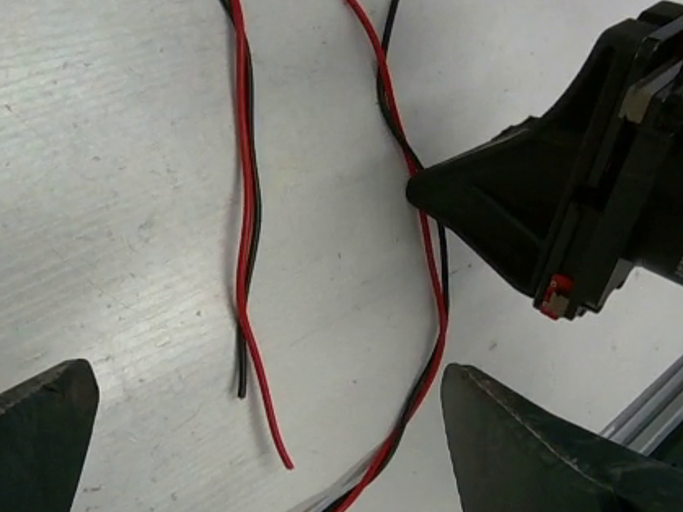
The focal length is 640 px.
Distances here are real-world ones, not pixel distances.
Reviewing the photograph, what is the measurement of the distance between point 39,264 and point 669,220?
0.665 feet

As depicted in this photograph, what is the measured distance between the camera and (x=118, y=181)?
219 mm

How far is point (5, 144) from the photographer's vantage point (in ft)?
0.643

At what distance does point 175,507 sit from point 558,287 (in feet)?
0.550

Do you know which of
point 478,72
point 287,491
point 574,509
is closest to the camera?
point 574,509

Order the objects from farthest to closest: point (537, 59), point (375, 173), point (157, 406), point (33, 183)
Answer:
point (537, 59) > point (375, 173) > point (157, 406) > point (33, 183)

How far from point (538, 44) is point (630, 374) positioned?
23.0 cm

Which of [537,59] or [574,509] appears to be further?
[537,59]

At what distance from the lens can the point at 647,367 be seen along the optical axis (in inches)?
18.07

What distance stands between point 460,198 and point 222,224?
0.100 m

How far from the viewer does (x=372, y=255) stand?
0.294 m

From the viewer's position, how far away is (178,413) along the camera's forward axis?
237 millimetres

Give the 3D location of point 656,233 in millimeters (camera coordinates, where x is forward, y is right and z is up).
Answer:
(215, 101, 7)

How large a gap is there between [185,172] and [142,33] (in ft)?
0.161

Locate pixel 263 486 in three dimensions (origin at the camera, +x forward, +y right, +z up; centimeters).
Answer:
(26.3, -3.3, -9.8)

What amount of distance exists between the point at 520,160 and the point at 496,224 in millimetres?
30

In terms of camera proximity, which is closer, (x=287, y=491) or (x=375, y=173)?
(x=287, y=491)

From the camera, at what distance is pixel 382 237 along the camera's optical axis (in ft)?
0.976

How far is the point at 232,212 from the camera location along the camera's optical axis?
0.248m

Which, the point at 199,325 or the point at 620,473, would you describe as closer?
the point at 620,473

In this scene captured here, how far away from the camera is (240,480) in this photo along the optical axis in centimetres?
25.6

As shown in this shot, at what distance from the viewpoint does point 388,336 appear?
30.3 centimetres

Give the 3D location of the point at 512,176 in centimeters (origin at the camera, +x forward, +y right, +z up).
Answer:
(25.3, 6.5, 3.0)
